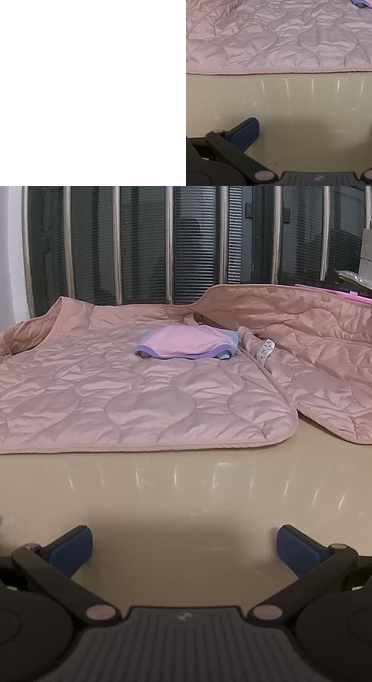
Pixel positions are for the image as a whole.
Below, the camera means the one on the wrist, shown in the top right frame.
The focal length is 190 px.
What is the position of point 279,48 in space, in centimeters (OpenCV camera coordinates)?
(0.0, -5.8, 24.6)

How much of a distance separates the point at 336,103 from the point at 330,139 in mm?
42

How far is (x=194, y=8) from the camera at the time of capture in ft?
1.55

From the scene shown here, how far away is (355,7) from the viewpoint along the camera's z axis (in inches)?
14.17

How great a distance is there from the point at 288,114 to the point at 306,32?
158 millimetres

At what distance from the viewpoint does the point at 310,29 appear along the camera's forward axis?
11.24 inches

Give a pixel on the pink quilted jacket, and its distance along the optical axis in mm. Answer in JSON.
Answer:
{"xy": [320, 34], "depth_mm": 268}

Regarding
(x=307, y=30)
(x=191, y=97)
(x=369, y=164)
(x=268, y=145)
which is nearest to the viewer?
(x=369, y=164)

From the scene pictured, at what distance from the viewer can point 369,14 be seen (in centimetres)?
32.4

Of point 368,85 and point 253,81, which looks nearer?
point 368,85

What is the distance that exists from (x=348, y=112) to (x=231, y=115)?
0.369 feet

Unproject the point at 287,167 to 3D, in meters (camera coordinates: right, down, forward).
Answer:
(0.005, 0.057, 0.135)

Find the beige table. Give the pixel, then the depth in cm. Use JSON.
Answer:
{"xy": [320, 95], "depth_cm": 18.6}

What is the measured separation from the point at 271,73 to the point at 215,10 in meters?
0.23

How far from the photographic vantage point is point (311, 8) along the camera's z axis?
36.2cm

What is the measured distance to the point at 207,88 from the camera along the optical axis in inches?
8.59

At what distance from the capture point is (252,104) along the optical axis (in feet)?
0.62

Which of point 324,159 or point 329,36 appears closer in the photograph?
point 324,159

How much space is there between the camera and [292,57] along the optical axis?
22.8 cm
